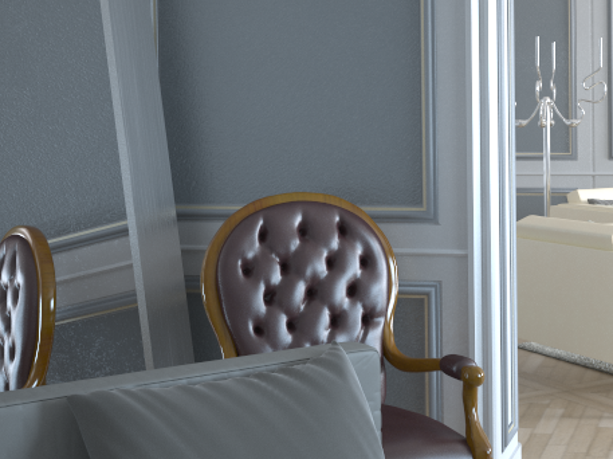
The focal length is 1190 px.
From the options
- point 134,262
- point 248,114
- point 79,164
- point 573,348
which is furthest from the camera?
point 573,348

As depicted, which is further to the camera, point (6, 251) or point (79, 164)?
point (79, 164)

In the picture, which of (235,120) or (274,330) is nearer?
(274,330)

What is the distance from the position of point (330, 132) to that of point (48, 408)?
169 cm

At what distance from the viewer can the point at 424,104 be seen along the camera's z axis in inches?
120

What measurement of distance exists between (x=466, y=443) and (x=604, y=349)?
1.51 meters

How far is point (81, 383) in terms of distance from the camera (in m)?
1.64

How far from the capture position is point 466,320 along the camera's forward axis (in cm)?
308

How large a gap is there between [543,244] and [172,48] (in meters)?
1.71

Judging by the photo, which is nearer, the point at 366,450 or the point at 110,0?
the point at 366,450

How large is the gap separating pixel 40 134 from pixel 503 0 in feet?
3.99

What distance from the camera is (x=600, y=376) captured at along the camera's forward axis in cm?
453

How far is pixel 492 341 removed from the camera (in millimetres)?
3074

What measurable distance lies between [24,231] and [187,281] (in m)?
0.79

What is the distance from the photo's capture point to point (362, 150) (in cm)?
313

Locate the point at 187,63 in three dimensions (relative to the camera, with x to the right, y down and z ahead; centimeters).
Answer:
(-32, -45, 327)

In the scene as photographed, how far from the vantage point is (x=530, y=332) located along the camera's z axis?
174 inches

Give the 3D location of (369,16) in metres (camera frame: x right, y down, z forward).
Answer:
(0.16, -0.56, 3.09)

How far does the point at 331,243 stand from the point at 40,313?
2.34 ft

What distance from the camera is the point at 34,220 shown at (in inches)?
104

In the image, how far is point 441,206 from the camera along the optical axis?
3.07 metres

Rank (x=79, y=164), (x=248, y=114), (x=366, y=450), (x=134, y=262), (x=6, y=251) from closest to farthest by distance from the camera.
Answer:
(x=366, y=450) < (x=6, y=251) < (x=79, y=164) < (x=134, y=262) < (x=248, y=114)

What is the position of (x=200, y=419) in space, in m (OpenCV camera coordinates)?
(-0.13, 0.24, 1.56)
